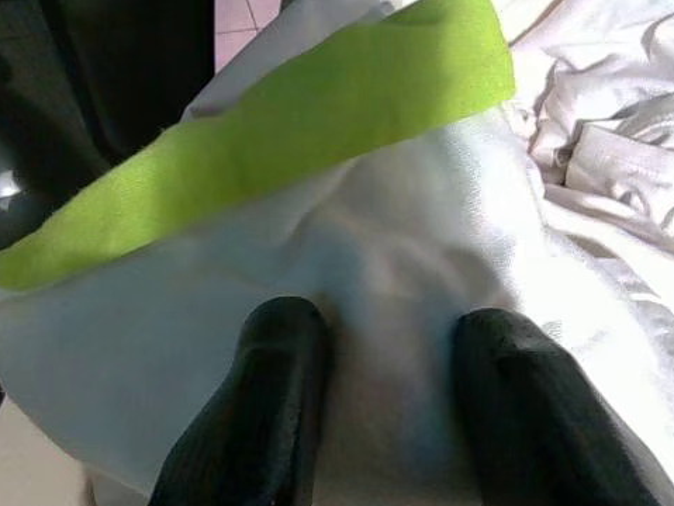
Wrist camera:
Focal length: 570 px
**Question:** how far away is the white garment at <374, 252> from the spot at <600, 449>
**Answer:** My estimate is 55 mm.

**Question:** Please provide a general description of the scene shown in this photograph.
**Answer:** Two dark gripper fingers extend from the bottom of the view over pale fabric with a bright green band along one edge. More crumpled white fabric lies to the right. A dark object and a small area of pink tiles are visible toward the upper left.

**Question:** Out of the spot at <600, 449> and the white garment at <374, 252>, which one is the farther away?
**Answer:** Probably the white garment at <374, 252>.

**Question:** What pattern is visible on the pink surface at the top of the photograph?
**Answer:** The pink surface shows a grid of tile lines.

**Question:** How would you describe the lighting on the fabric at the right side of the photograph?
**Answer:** The fabric on the right is brightly lit, with some areas appearing nearly washed out.

